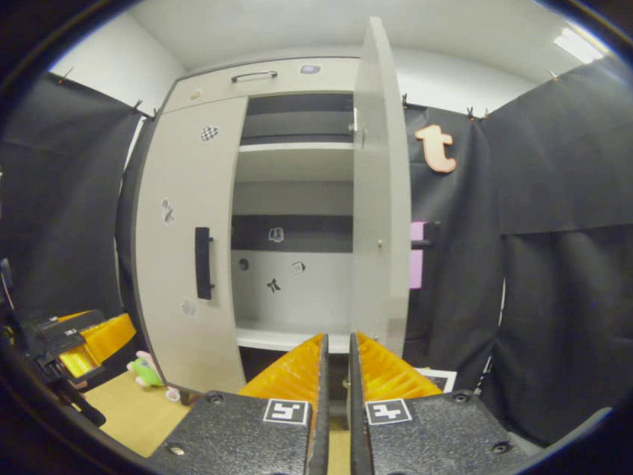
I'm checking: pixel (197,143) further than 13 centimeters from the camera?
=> yes
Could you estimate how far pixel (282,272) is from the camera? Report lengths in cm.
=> ~43.4 centimeters
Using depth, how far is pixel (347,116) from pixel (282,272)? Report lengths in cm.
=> ~33.0 centimeters
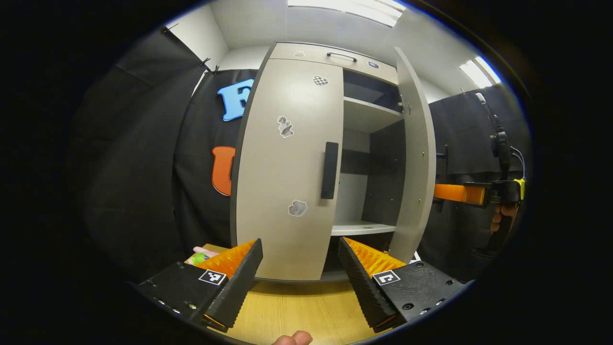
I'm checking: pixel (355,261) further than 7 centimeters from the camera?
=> yes
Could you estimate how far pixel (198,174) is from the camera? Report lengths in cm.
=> ~65.7 centimeters
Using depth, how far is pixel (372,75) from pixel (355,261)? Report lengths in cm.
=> ~57.1 centimeters
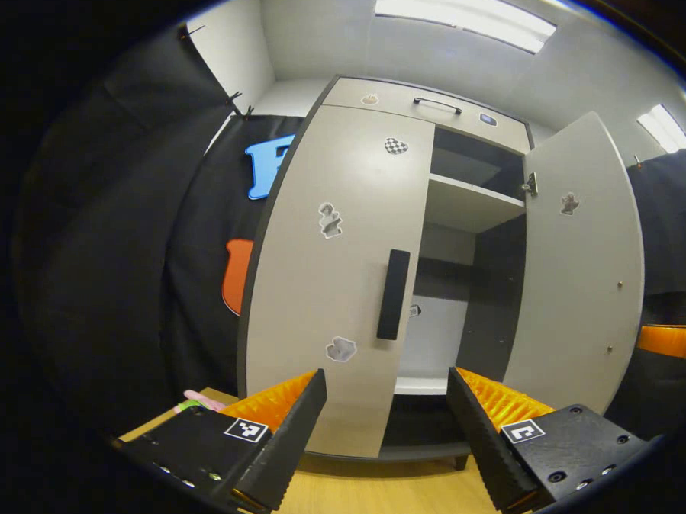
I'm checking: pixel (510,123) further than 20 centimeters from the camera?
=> yes
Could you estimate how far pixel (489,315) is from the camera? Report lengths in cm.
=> ~47.6 centimeters
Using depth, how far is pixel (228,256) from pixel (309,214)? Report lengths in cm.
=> ~52.4 centimeters
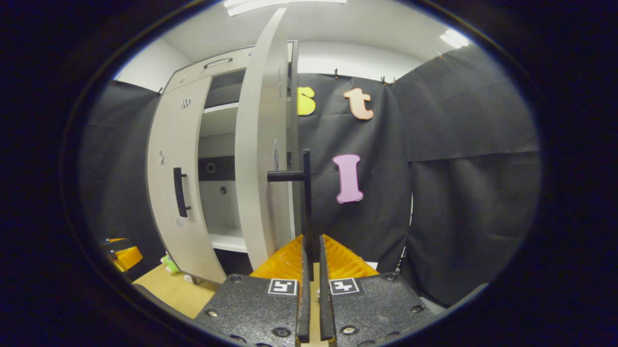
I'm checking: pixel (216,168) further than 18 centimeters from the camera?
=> yes
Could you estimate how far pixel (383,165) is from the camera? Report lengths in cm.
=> ~51.5 centimeters
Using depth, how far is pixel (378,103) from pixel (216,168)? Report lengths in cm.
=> ~63.0 centimeters
